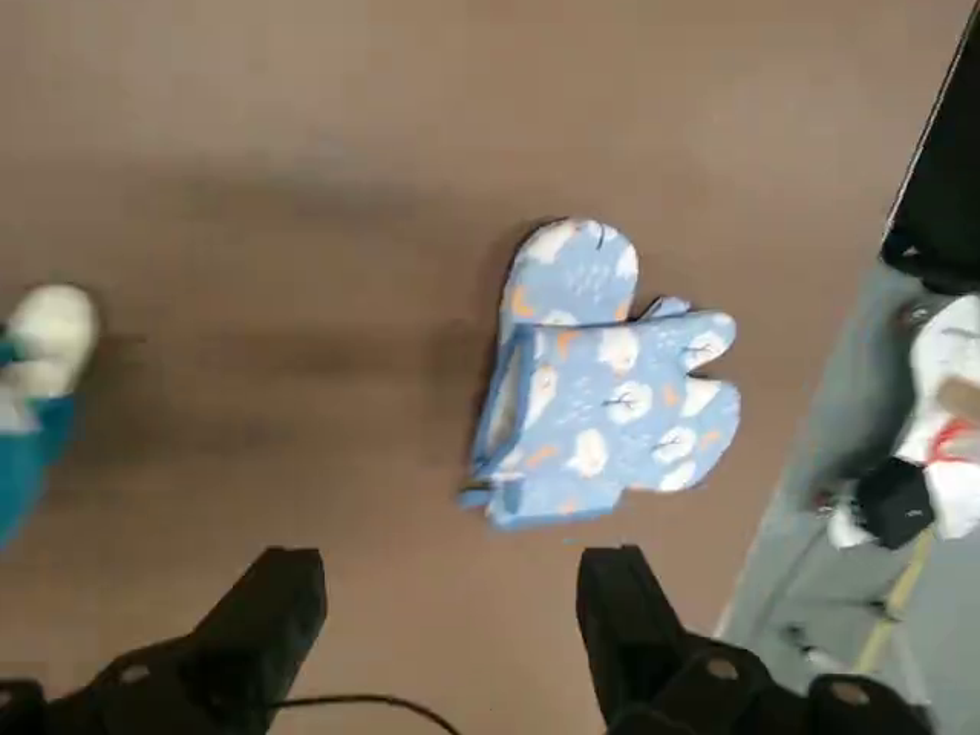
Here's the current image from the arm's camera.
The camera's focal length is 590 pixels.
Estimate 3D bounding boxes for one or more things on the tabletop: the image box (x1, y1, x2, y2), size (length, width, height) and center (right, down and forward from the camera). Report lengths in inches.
1. teal and white object: [461, 220, 740, 530]; [10.0, 9.8, 1.3]; [4.5, 0.7, 19.5] in

